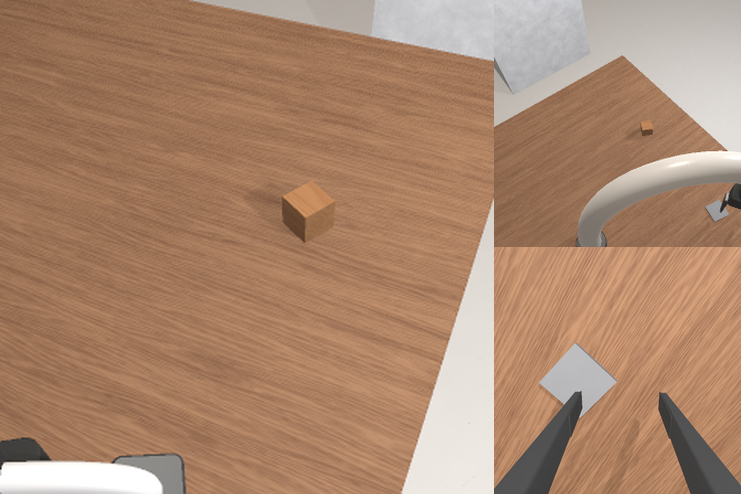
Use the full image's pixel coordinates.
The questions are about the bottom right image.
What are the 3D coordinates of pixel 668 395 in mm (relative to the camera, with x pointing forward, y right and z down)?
(187, 49, 23)

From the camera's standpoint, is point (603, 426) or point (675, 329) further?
point (603, 426)

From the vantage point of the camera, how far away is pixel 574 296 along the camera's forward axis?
0.546ft

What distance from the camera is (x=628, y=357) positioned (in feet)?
0.587

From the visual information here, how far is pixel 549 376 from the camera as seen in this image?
18.0 centimetres

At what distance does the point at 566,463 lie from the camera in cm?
21.0

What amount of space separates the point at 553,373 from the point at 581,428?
0.063m

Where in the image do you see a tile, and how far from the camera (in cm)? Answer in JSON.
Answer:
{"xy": [578, 378], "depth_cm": 18.0}

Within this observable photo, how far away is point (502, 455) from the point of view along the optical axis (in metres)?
0.209

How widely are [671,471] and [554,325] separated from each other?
18.9cm

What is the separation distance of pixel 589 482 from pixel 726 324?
210mm

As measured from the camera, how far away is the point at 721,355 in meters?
0.176

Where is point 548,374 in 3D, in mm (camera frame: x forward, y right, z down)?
(180, -64, 4)

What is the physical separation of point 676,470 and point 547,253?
239mm

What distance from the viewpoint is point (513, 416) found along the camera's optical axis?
0.646 feet

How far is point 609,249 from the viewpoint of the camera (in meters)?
0.157
